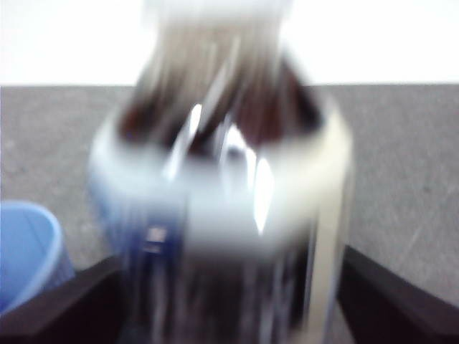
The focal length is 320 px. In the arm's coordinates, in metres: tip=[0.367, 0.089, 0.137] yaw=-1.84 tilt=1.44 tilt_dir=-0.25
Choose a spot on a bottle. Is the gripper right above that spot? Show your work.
Bottle: pixel (223, 179)
Spot straight below the gripper: (237, 248)
Offset right in the image ≈ -0.006 m
Offset up in the image ≈ 0.041 m
Image right, in the arm's axes = (cos(yaw), sin(yaw)) = (cos(-1.84), sin(-1.84)) = (-0.266, -0.964)
Image up, in the arm's axes = (-sin(yaw), cos(yaw)) = (0.964, -0.266)
Move = offset right * image right + offset up * image up = -0.006 * (-0.266, -0.964) + 0.041 * (0.964, -0.266) = (0.041, -0.005) m
Target = tip + move = (0.367, 0.089) + (0.041, -0.005) = (0.408, 0.084) m
Distance to move = sqrt(0.041^2 + (-0.005)^2) = 0.041 m
Lined up (within 0.02 m)? 0.041 >= 0.02, so no
